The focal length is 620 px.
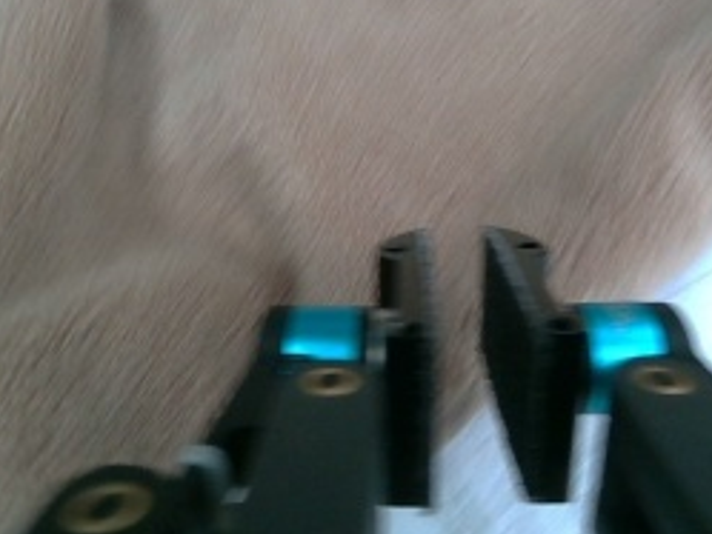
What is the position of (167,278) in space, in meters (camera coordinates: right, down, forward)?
(-0.043, 0.003, 0.147)

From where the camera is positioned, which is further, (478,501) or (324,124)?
(324,124)

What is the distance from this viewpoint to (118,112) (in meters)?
0.178

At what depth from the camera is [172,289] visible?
0.469 ft

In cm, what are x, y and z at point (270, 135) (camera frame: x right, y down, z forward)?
(-2.3, -3.6, 17.0)

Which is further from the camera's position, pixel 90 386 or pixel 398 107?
pixel 398 107

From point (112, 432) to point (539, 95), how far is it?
13.7 centimetres

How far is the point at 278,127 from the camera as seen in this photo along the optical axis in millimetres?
171

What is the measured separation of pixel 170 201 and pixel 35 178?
0.035 meters

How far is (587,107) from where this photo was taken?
166 millimetres

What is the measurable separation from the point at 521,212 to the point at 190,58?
4.20 inches

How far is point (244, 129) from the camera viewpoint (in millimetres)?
172

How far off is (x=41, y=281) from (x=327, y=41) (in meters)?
0.103

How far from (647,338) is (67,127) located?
157 millimetres

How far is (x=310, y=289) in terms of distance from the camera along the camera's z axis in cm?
14.9

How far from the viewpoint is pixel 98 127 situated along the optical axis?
17.6 centimetres

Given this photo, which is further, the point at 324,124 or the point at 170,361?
the point at 324,124

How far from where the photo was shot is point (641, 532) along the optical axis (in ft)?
0.200

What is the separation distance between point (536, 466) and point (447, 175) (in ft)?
0.315

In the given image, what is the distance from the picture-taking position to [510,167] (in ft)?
0.535

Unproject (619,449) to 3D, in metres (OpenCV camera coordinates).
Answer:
(0.029, 0.020, 0.066)
